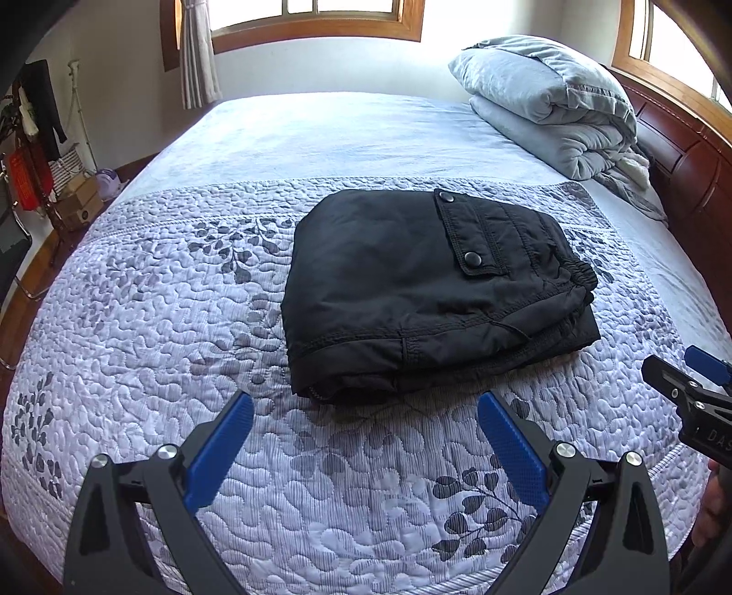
From the camera's point of view, is the spot at (x=376, y=221) or the spot at (x=160, y=180) farther away?
The spot at (x=160, y=180) is the more distant one.
Seen from the camera, which is farther off, the spot at (x=550, y=175) or the spot at (x=489, y=371)?
It would be the spot at (x=550, y=175).
Which one is farther, camera-wise: the spot at (x=286, y=186) or the spot at (x=244, y=238)?
Farther: the spot at (x=286, y=186)
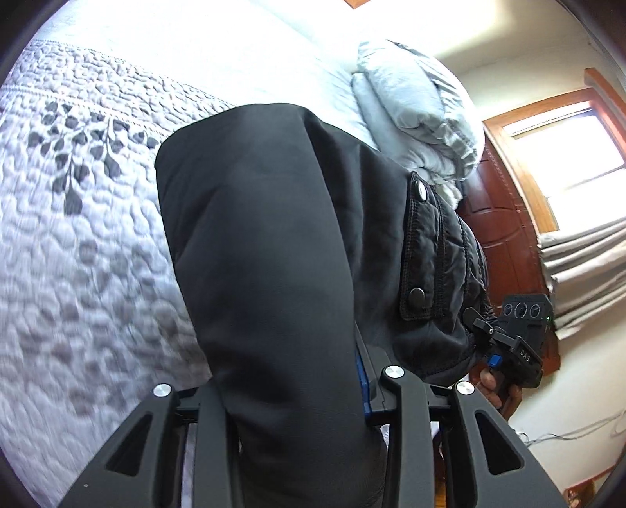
From the camera's point of view, is the spot at (x=242, y=154) or the spot at (x=463, y=264) farther away?
The spot at (x=463, y=264) is the more distant one.
Seen from the camera, which is farther off, the spot at (x=207, y=234) or the spot at (x=182, y=353)?
It would be the spot at (x=182, y=353).
Which one is farther, camera-wise: the spot at (x=132, y=274) or the spot at (x=303, y=151)?
Farther: the spot at (x=132, y=274)
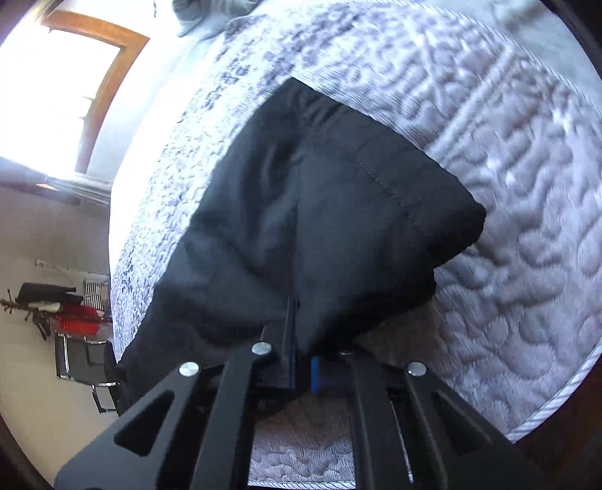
From the camera's point of view, is the spot at (x=414, y=336) or the spot at (x=274, y=254) farther away?
The spot at (x=274, y=254) is the more distant one.
Seen from the camera, which is farther off, the spot at (x=436, y=207) or the spot at (x=402, y=71)?
It would be the spot at (x=402, y=71).
Which one is farther, camera-wise: the spot at (x=392, y=328) or the spot at (x=289, y=441)?
Farther: the spot at (x=289, y=441)
